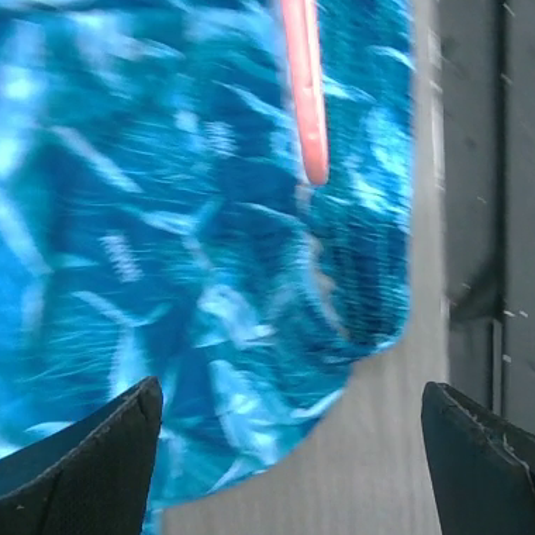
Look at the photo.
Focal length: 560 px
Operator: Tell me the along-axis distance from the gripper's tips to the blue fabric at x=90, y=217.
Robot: around 12.3 centimeters
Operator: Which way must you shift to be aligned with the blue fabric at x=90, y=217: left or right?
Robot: left
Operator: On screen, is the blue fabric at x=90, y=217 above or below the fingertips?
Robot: above
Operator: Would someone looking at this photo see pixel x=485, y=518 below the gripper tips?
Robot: yes
